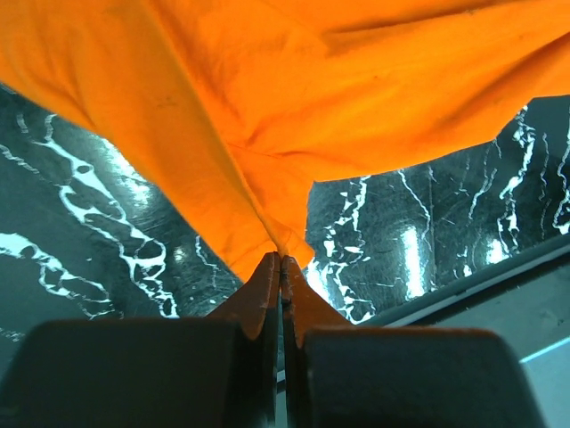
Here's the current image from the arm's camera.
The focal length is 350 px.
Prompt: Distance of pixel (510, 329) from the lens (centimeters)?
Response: roughly 36.5 centimeters

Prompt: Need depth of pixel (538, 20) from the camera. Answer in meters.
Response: roughly 0.209 meters

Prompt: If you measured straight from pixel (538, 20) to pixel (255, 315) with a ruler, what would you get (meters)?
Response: roughly 0.249 meters

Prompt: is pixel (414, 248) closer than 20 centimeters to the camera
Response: no

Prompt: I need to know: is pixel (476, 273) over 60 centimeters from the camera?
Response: no

